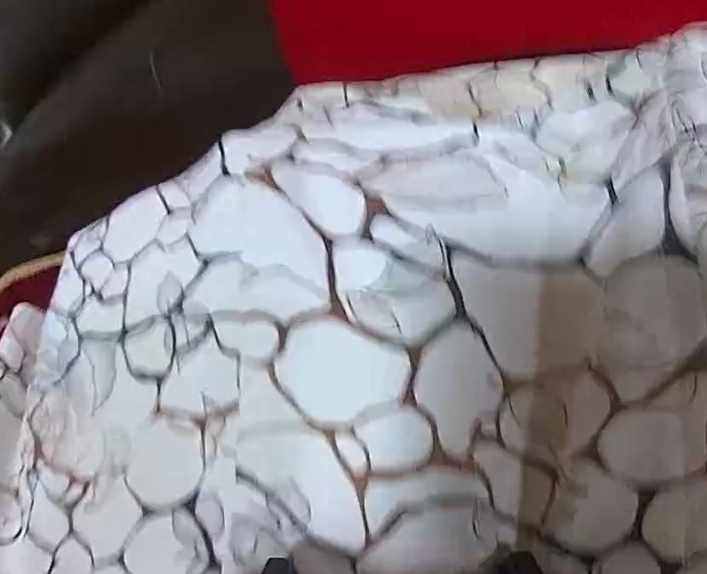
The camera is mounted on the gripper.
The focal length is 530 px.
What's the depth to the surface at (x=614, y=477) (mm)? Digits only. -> 87
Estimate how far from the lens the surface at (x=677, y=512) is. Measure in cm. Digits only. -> 7.6
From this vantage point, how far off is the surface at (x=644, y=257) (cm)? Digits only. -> 10.5
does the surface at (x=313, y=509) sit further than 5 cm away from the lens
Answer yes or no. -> yes
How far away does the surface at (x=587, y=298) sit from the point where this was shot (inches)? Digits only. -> 4.3
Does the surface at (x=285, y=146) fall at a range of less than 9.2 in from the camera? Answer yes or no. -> yes
